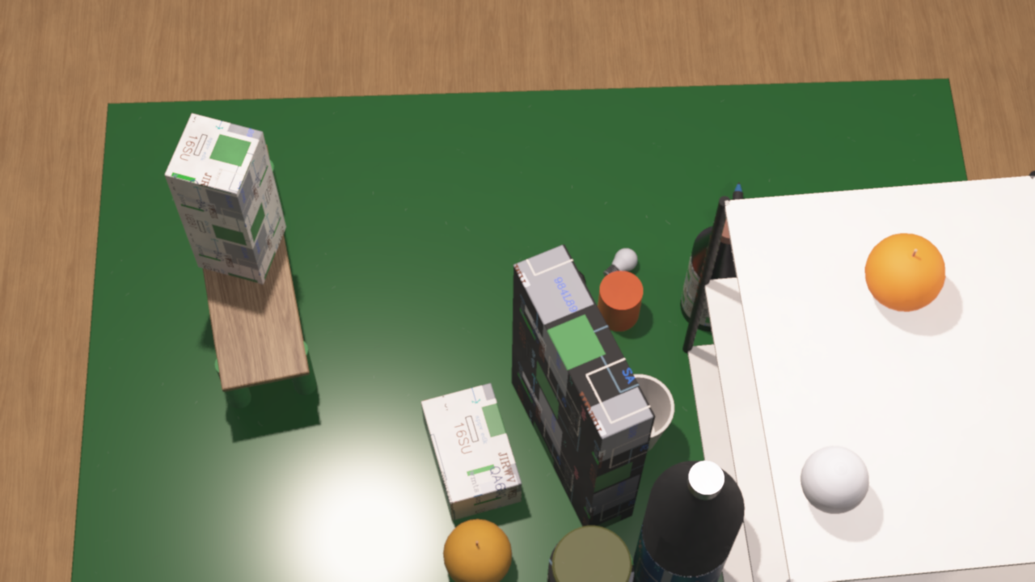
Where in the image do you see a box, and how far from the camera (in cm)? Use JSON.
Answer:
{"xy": [578, 389], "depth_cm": 149.6}

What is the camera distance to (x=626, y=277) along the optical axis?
180.3 cm

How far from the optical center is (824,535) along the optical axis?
54.59 inches

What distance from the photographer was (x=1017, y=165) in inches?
104.14

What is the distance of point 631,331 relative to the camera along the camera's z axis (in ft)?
6.031

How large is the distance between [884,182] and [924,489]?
0.602m

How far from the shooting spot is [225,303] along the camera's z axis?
174.2 centimetres

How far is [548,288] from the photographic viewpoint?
153.9cm

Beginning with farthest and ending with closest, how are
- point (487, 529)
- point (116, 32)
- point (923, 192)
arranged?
point (116, 32) → point (487, 529) → point (923, 192)

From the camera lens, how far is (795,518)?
139.3 centimetres

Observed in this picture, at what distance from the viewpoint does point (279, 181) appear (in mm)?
1916

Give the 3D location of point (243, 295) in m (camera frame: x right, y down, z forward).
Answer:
(-0.289, 0.005, 1.747)

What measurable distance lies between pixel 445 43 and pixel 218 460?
1151mm

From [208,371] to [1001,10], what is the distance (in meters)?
1.600

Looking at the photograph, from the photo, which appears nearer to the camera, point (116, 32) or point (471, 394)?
point (471, 394)

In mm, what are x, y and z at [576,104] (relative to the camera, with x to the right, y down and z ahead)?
(71, -221, 1966)

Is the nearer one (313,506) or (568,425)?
(568,425)

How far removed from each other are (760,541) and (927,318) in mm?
265
